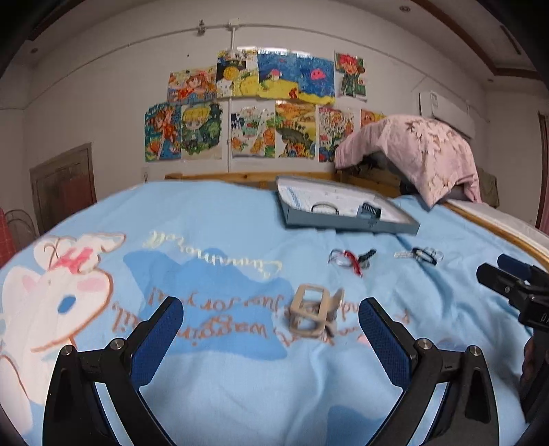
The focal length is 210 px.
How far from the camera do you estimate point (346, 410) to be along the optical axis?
0.106 m

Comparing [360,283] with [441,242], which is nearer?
[360,283]

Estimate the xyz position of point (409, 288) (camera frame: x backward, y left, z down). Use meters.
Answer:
(-0.250, -0.197, 0.070)

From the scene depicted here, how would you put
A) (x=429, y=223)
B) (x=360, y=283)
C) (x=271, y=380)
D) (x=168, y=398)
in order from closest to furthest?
(x=168, y=398), (x=271, y=380), (x=360, y=283), (x=429, y=223)

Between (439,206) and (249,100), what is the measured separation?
3.694 feet

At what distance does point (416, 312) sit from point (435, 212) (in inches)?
18.86

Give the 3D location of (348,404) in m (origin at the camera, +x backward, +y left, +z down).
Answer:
(-0.110, -0.055, 0.119)

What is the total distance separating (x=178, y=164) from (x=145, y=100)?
513 millimetres

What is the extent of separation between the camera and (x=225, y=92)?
3.332 feet

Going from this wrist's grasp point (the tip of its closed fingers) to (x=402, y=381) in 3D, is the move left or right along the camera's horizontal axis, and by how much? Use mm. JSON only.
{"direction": "right", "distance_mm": 50}

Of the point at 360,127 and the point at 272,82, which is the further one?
the point at 360,127

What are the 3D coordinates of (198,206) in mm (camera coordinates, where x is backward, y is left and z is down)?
(-354, 129, -58)

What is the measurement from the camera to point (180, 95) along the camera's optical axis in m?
0.975

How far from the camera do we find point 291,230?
40.7 centimetres

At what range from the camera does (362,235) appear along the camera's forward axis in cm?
41.9

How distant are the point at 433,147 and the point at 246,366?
82.8 cm

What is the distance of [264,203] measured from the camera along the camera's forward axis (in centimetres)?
46.0

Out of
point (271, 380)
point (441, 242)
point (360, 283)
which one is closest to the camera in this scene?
point (271, 380)

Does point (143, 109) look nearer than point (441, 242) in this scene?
No

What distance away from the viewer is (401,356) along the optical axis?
0.060m

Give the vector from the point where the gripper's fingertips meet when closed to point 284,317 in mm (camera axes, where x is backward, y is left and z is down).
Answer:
(-84, -15, 49)

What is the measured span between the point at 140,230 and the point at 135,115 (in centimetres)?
123.8

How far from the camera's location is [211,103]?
1031 mm

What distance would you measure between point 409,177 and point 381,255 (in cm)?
47.2

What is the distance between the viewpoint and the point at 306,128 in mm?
1174

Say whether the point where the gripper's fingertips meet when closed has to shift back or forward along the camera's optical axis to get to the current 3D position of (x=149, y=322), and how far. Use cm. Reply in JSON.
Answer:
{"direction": "back", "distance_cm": 5.3}

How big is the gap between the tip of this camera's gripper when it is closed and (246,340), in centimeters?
6.4
